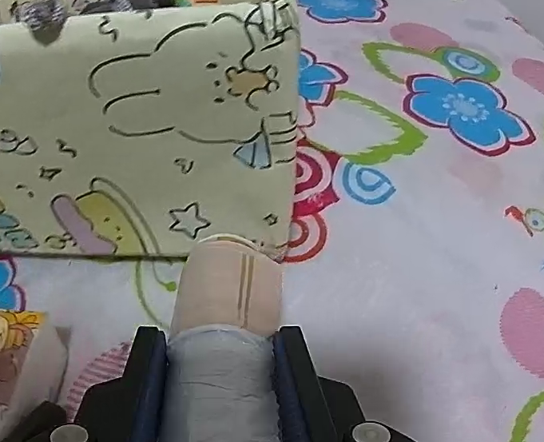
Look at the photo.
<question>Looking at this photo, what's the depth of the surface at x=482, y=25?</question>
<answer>0.374 metres.</answer>
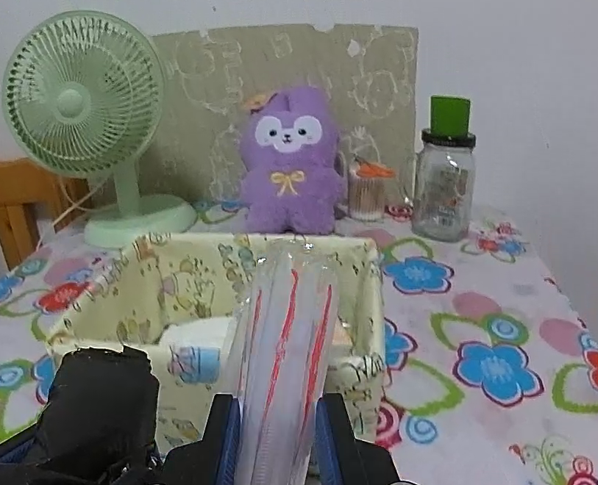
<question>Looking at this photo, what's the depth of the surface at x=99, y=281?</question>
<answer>0.298 metres.</answer>
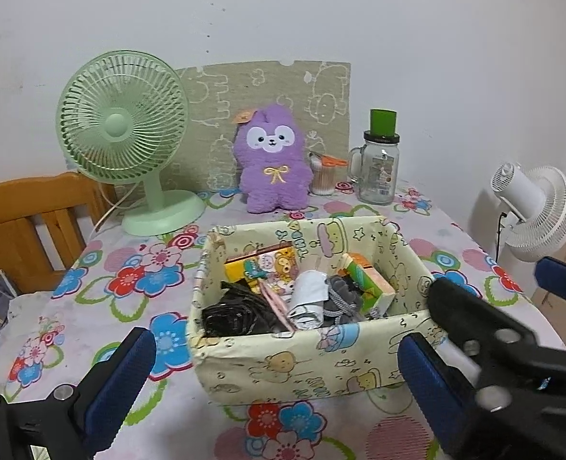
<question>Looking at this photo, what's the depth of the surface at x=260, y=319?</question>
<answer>0.196 metres.</answer>
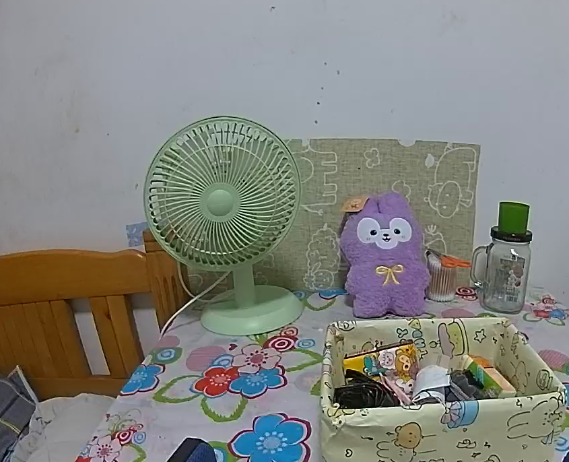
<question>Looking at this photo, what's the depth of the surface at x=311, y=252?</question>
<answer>0.785 metres.</answer>
